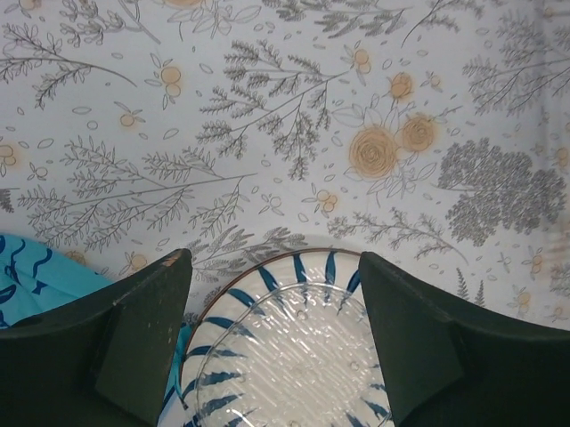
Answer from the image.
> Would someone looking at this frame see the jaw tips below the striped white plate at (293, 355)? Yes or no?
No.
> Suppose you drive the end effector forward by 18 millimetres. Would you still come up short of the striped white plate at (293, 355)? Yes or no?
No
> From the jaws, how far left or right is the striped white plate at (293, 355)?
1.3 centimetres right to line up with the striped white plate at (293, 355).
